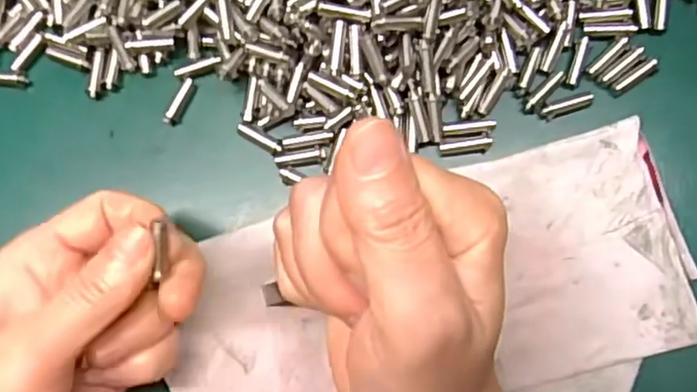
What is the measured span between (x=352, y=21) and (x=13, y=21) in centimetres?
15.5

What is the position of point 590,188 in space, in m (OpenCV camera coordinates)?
(0.095, -0.003, 0.257)

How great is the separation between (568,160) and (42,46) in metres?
0.230

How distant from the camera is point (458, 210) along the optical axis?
0.547 ft

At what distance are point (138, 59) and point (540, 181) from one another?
6.93 inches

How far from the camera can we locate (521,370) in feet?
0.813

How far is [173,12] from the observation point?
261 mm

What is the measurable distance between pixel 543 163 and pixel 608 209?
3.0 cm

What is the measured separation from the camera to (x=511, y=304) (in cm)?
25.4

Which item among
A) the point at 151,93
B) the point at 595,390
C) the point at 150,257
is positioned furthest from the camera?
the point at 151,93

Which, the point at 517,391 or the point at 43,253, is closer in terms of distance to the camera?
the point at 43,253

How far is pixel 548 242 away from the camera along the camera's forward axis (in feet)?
0.837

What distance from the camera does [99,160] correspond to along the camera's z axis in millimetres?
277

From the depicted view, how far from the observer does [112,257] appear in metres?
0.200

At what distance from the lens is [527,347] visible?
0.818 ft

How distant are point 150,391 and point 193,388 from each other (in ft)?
0.062

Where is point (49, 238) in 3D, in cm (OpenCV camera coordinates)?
(-10.0, 1.4, 21.4)

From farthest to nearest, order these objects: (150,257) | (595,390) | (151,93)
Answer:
(151,93) → (595,390) → (150,257)

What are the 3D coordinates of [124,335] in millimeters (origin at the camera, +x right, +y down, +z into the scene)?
(-74, 46, 214)

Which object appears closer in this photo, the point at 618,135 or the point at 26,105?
the point at 618,135

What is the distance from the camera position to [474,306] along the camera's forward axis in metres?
0.162

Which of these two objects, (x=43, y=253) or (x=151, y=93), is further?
(x=151, y=93)

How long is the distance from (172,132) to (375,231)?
0.153 m
